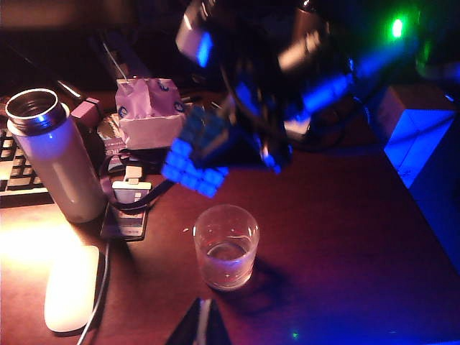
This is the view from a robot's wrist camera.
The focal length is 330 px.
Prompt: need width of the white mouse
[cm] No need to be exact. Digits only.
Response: 6

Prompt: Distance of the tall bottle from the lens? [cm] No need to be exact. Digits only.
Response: 37

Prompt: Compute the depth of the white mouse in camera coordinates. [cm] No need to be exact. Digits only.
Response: 42

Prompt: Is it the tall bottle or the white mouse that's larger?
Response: tall bottle

